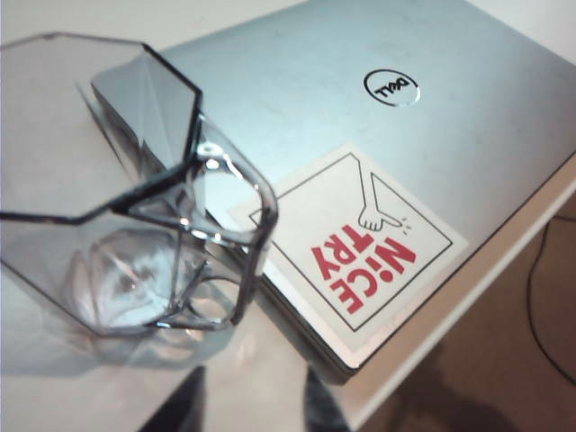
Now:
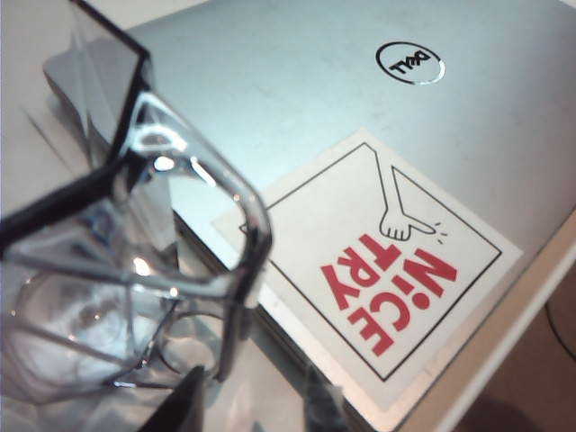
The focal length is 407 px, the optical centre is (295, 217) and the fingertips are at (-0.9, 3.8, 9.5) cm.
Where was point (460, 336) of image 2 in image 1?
[414, 302]
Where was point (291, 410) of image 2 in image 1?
[284, 355]
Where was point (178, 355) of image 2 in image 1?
[200, 311]
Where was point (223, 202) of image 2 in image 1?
[238, 196]
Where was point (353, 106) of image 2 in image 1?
[342, 123]
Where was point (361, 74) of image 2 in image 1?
[350, 96]
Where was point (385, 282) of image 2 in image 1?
[360, 261]
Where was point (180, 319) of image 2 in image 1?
[202, 284]
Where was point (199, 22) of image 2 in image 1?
[220, 46]
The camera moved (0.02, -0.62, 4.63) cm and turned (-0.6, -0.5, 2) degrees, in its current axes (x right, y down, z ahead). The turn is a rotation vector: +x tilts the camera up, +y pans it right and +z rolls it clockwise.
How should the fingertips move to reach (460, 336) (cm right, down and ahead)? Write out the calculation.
Match in image 1: (414, 302)
Lens distortion: small
Corrected for the turn = (414, 302) rotated by (0.6, 0.5, -2) degrees = (420, 294)
Parallax in y = 294 − 336 = -42 px
Pixels from centre = 294 − 217 = 77 px
Depth = (focal length × move down − pixels from centre × move ahead) / parallax = (407 × (-0.62) − 77 × 4.63) / (-42) = (-252.34 − 356.51) / (-42) = -608.85 / (-42) = 14.5 cm
Right of the camera = (x − centre x) × depth / focal length = (460 − 295) × 14.5 / 407 = 5.9 cm
Down from the camera = (y − centre y) × depth / focal length = (336 − 217) × 14.5 / 407 = 4.2 cm
Offset = (right, down, depth) − fingertips = (5.9, 4.2, 14.5) − (-0.9, 3.8, 9.5) = (6.8, 0.4, 5.0) cm
Between the fingers? no
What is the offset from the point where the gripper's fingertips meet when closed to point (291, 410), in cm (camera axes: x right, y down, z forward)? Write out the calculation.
Match in image 1: (284, 355)
Lens distortion: small
Corrected for the turn = (284, 355) rotated by (0.6, 0.5, -2) degrees = (292, 350)
Parallax in y = 350 − 410 = -60 px
Pixels from centre = 350 − 217 = 133 px
Depth = (focal length × move down − pixels from centre × move ahead) / parallax = (407 × (-0.62) − 133 × 4.63) / (-60) = (-252.34 − 615.79) / (-60) = -868.13 / (-60) = 14.5 cm
Right of the camera = (x − centre x) × depth / focal length = (291 − 295) × 14.5 / 407 = -0.1 cm
Down from the camera = (y − centre y) × depth / focal length = (410 − 217) × 14.5 / 407 = 6.9 cm
Offset = (right, down, depth) − fingertips = (-0.1, 6.9, 14.5) − (-0.9, 3.8, 9.5) = (0.8, 3.1, 5.0) cm
Between the fingers? no
